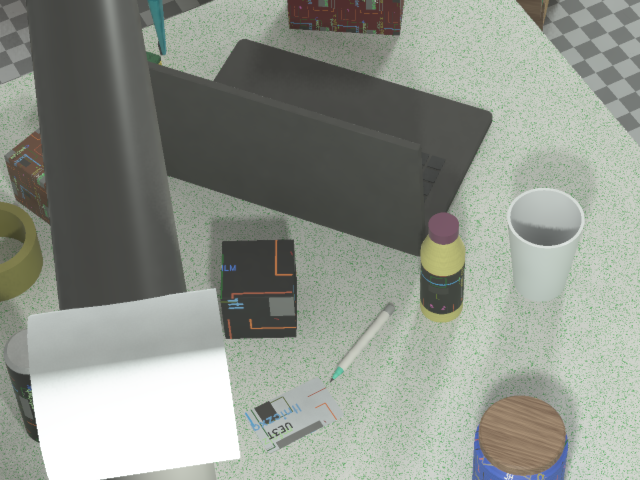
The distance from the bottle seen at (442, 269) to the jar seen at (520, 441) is 0.2 metres.
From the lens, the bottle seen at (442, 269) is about 1.8 metres away.
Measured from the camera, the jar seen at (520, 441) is 1.7 metres away.
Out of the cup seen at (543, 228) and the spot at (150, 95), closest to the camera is the spot at (150, 95).
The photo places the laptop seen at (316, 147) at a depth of 1.8 metres.
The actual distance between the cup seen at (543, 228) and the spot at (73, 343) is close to 1.0 metres.
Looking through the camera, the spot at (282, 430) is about 1.8 metres away.
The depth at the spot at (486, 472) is 1.7 metres.
